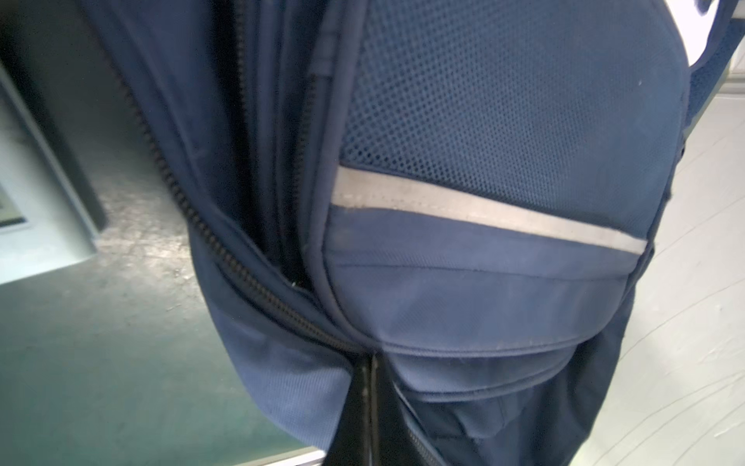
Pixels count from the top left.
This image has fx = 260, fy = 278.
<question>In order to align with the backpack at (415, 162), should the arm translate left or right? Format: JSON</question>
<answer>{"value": "right"}</answer>
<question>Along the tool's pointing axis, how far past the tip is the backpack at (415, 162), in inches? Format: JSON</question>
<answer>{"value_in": 0.4}</answer>
